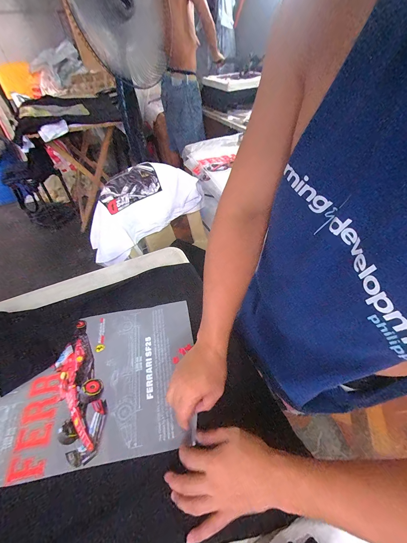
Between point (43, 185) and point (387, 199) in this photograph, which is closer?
point (387, 199)

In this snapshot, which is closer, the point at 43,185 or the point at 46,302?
the point at 46,302

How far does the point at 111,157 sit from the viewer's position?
2.268 m

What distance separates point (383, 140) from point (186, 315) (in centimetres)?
45.7

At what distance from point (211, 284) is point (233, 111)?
1.957 metres

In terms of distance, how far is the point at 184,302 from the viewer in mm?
568

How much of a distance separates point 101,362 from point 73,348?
0.074m

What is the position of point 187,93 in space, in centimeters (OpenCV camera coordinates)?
(-12.7, -140.0, 182.0)

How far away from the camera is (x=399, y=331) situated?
16.8 centimetres

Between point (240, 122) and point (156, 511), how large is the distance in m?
2.032

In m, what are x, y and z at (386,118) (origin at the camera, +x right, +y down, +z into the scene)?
(0.131, -0.109, 0.165)

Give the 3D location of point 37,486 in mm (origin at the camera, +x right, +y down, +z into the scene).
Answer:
(-253, 326, 350)

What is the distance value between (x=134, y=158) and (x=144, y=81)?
68.46 inches

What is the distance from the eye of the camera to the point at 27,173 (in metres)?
1.972

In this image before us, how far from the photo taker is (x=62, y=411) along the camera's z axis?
0.417 meters

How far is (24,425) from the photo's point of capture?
40.2 cm

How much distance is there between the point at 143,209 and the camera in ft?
3.285

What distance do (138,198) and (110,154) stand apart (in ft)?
5.260

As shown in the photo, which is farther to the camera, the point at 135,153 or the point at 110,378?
the point at 135,153

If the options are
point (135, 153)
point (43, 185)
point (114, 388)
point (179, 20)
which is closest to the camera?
point (114, 388)

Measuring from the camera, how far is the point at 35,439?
15.35 inches

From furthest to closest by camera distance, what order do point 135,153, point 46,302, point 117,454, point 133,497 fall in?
1. point 135,153
2. point 46,302
3. point 117,454
4. point 133,497

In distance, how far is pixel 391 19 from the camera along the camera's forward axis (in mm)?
143
